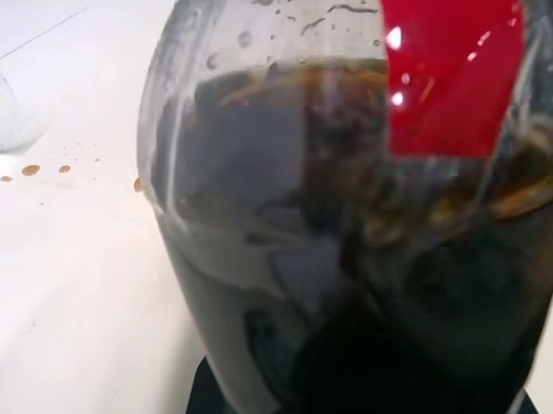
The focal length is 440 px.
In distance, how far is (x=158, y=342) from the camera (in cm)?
15.4

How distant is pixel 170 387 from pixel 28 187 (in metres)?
0.145

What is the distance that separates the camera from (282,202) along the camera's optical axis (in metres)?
0.143

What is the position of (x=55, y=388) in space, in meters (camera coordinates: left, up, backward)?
(0.072, -0.059, -0.141)

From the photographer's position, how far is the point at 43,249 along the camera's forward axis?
19.3cm

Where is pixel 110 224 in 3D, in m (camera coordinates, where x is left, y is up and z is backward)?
(0.077, -0.008, -0.205)

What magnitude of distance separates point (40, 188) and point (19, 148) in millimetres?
45

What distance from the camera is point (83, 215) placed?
0.691 ft

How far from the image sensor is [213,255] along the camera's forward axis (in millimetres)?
133

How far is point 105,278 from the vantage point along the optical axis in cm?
17.9

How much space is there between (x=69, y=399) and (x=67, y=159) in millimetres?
148

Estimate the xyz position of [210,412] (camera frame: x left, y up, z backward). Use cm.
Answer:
(1.0, -3.2, -6.6)

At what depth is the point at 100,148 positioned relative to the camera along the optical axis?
0.836 ft

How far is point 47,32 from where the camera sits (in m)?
0.407

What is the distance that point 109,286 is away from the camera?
0.175m

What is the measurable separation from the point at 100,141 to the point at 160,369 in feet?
0.525

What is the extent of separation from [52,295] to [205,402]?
0.129 meters

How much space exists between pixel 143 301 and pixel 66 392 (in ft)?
0.135
